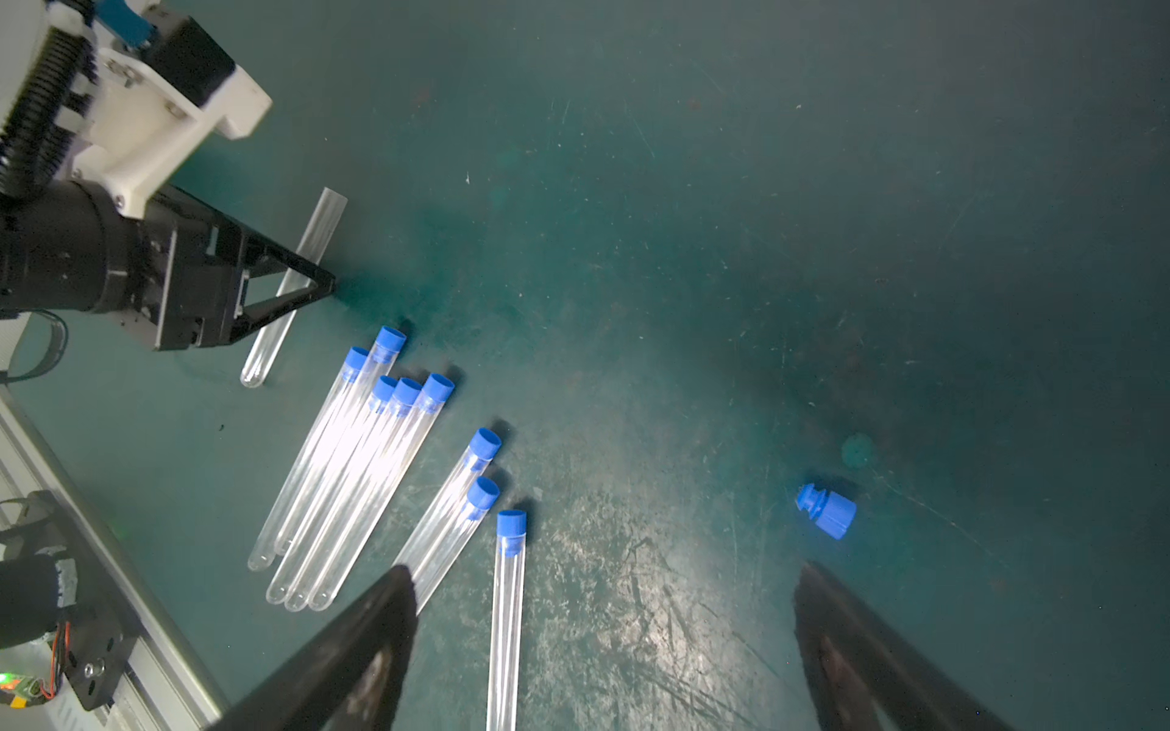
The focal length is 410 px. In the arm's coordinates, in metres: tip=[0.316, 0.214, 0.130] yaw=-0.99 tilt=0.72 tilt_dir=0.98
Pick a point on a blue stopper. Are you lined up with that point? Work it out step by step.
Blue stopper: at (830, 508)
Going straight down, the gripper lands at: (675, 512)
Error right in the picture ≈ 0.066 m
Error up in the picture ≈ 0.007 m
Picture right, in the arm's axes = (cos(yaw), sin(yaw)) = (cos(-0.99), sin(-0.99)) = (0.549, -0.836)
Picture up, in the arm's axes = (-sin(yaw), cos(yaw)) = (0.836, 0.549)
Move = error right × picture right + error up × picture up = 0.066 × (0.549, -0.836) + 0.007 × (0.836, 0.549) = (0.042, -0.051) m
New position = tip + move = (0.316, 0.214) + (0.042, -0.051) = (0.358, 0.163) m
Length of the move = √(0.042² + (-0.051)²) = 0.066 m
Lined up (within 0.02 m)? 0.066 ≥ 0.02, so no
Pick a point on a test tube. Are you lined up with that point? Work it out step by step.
Test tube: at (262, 557)
Going straight down, the gripper lands at: (675, 512)
Error right in the picture ≈ -0.292 m
Error up in the picture ≈ -0.045 m
Picture right, in the arm's axes = (cos(yaw), sin(yaw)) = (cos(-0.99), sin(-0.99)) = (0.549, -0.836)
Picture up, in the arm's axes = (-sin(yaw), cos(yaw)) = (0.836, 0.549)
Move = error right × picture right + error up × picture up = -0.292 × (0.549, -0.836) + (-0.045) × (0.836, 0.549) = (-0.198, 0.219) m
New position = tip + move = (0.316, 0.214) + (-0.198, 0.219) = (0.118, 0.433) m
Length of the move = √((-0.198)² + 0.219²) = 0.295 m
Lined up (within 0.02 m)? 0.295 ≥ 0.02, so no
